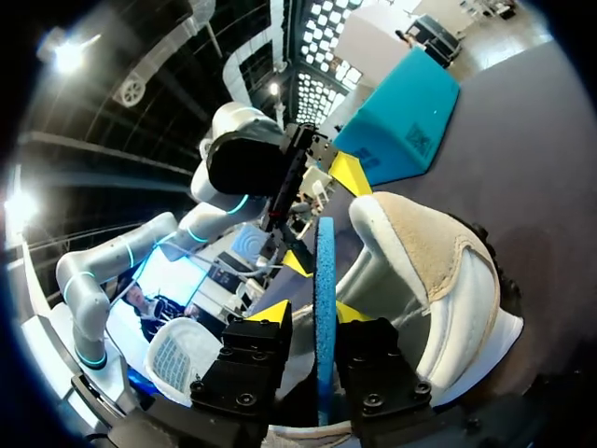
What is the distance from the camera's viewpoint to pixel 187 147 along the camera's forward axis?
471.9 centimetres

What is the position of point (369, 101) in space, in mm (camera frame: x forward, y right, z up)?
(232, 84, 186)

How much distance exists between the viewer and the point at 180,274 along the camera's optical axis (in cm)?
165.3

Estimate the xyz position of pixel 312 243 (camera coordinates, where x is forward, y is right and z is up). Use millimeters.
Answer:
(631, 1, -43)

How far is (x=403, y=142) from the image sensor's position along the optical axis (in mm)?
248

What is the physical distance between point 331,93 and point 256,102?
263.2cm

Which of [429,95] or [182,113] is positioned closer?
[429,95]

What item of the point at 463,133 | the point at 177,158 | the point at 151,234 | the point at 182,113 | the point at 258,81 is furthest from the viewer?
the point at 258,81

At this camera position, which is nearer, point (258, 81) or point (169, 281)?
point (169, 281)

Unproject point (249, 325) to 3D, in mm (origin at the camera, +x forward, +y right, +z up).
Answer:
(85, -31, -47)

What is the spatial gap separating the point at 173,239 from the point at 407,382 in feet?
2.133

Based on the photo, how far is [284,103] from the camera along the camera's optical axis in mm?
6469

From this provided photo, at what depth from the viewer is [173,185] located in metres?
5.007

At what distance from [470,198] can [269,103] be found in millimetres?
7713

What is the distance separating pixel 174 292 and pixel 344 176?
1.994 m

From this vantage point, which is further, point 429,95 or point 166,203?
point 166,203

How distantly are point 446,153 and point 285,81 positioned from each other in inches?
303.55

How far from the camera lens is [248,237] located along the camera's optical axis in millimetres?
3131

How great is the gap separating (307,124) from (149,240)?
604mm

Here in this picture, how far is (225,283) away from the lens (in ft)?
12.964

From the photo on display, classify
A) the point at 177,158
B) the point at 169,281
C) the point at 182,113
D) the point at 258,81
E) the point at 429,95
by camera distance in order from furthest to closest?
the point at 258,81 → the point at 177,158 → the point at 182,113 → the point at 169,281 → the point at 429,95

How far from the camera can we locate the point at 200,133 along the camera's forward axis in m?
4.808

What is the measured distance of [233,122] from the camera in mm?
256
